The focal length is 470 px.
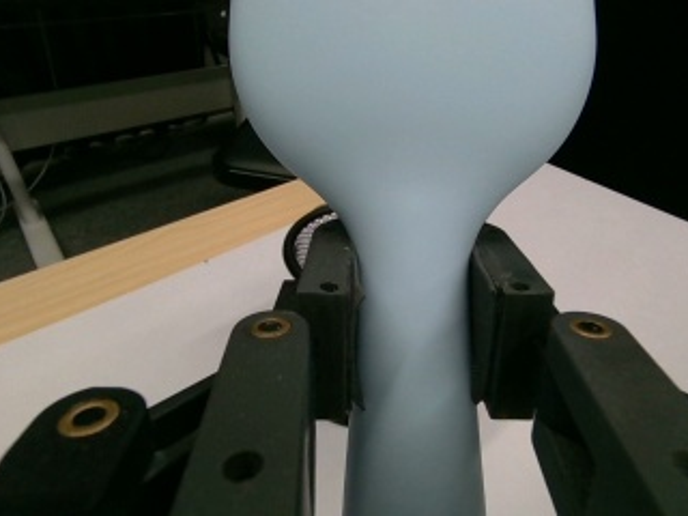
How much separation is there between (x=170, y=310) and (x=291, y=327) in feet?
0.939

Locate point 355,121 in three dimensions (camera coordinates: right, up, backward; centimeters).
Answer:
(0.2, 2.6, -8.7)

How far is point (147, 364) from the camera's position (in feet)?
0.979

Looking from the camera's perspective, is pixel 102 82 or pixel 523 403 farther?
pixel 102 82

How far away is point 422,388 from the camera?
9.0 centimetres

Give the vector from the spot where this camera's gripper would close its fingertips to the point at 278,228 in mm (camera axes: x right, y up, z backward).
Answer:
(-80, 30, -344)

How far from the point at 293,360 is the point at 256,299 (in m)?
0.285

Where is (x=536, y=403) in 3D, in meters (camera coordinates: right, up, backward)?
(0.034, -0.026, -0.080)

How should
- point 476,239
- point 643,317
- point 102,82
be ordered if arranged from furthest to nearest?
point 102,82 > point 643,317 > point 476,239

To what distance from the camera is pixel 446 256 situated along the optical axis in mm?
94

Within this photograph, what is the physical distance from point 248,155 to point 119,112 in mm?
757

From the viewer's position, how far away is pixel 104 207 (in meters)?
1.634

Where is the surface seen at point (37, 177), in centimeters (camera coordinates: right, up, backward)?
(-108.3, 28.6, -172.2)

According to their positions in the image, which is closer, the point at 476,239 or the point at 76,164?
the point at 476,239

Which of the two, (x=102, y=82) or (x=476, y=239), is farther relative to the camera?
(x=102, y=82)

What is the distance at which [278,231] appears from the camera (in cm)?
41.5

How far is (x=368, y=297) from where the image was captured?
0.096m

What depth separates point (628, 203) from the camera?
1.555ft

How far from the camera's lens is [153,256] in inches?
16.46

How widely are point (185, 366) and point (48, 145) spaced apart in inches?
64.36

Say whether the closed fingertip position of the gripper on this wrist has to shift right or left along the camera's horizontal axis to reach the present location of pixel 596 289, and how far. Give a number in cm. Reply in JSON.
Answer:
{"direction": "right", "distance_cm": 18.6}

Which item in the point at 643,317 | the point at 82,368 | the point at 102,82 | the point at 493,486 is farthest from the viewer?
the point at 102,82

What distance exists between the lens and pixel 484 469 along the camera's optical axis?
24.4 cm

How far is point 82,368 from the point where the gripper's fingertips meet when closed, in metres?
0.264

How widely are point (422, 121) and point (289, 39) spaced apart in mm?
28

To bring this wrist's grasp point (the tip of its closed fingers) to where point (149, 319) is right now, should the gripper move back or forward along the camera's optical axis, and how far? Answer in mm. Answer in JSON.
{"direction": "forward", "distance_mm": 219}
